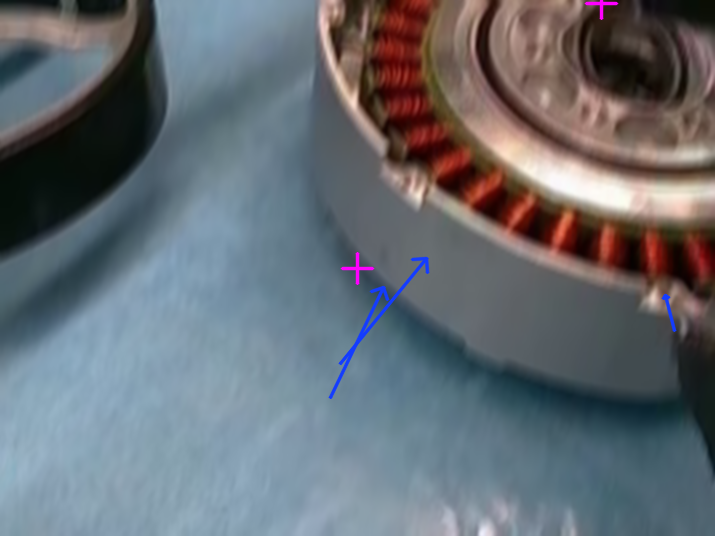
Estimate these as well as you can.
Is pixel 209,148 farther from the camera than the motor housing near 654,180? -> yep
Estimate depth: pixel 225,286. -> roughly 15.8 cm
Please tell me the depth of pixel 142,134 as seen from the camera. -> roughly 14.5 cm
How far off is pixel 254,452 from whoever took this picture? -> roughly 14.2 cm
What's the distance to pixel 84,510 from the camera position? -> roughly 13.3 cm
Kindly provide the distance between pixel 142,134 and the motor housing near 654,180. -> roughly 7.0 cm
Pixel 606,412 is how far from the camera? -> roughly 15.4 cm
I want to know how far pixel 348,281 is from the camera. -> roughly 16.2 cm
